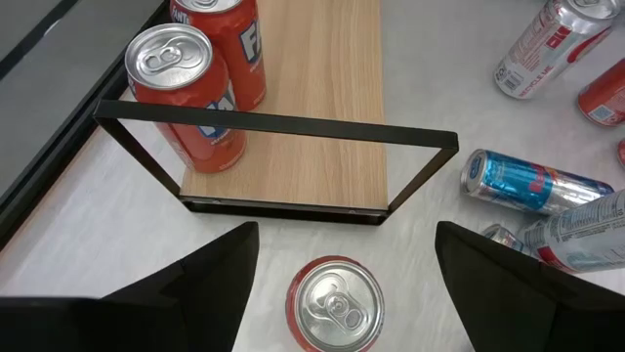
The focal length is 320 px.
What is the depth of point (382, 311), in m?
0.192
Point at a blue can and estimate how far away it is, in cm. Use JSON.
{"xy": [525, 186], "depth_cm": 31.5}
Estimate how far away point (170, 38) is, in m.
0.202
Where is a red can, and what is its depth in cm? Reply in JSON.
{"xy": [225, 19], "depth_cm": 21.9}
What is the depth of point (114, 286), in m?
0.299
